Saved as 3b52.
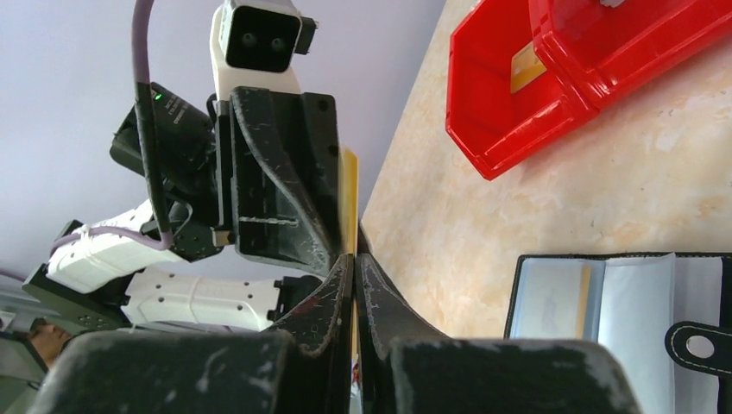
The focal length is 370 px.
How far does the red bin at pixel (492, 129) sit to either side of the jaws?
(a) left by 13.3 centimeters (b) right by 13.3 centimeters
b
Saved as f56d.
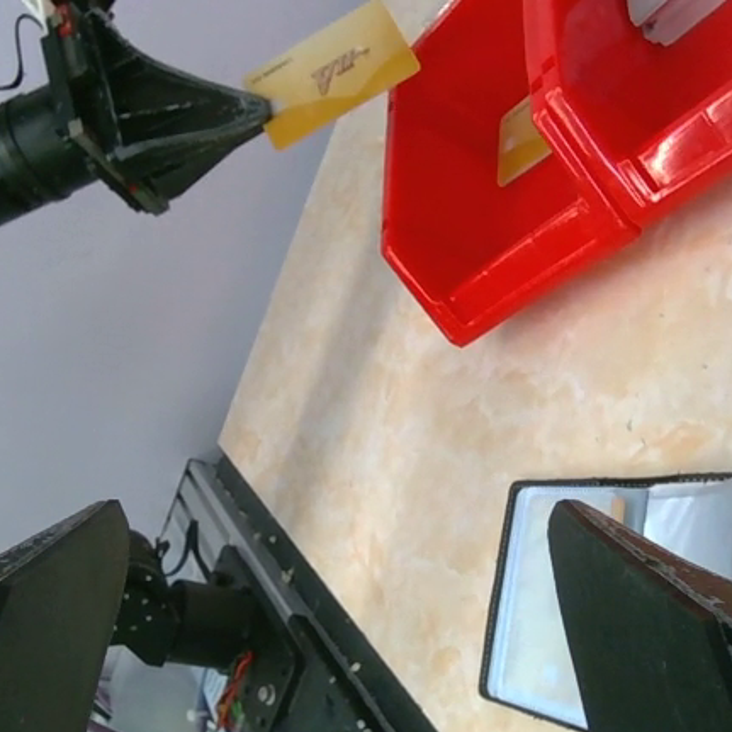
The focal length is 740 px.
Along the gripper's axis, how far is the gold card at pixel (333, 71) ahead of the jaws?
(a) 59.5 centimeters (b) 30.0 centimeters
b
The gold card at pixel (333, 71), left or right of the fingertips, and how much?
Left by 0.7 centimeters
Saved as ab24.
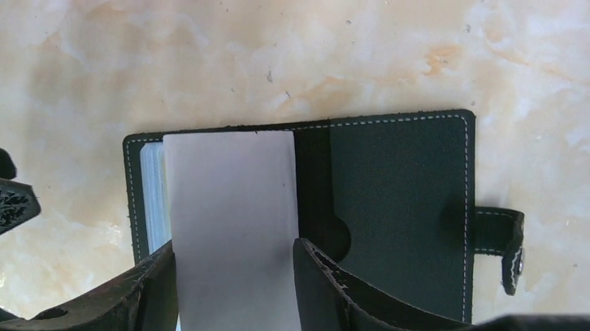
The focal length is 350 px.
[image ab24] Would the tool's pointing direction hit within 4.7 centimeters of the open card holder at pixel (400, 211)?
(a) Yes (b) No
b
